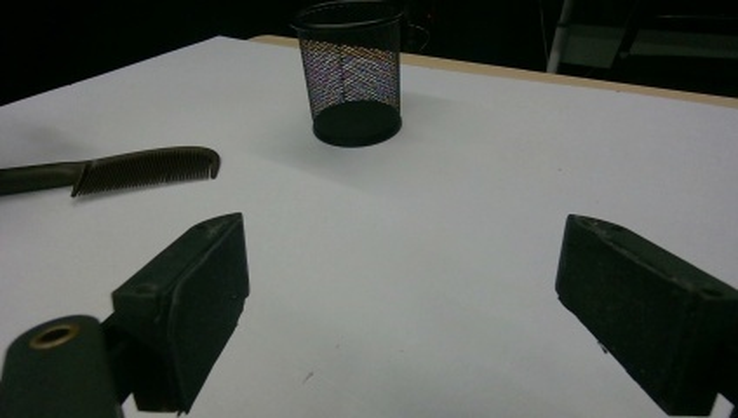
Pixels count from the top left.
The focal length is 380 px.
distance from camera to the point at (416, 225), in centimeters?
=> 24.4
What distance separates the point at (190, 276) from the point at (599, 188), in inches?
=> 10.8
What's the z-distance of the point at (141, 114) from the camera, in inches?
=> 16.0
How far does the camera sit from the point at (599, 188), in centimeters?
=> 26.1
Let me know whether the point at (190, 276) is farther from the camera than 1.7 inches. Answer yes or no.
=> Yes.
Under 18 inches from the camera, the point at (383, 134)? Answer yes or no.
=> Yes.
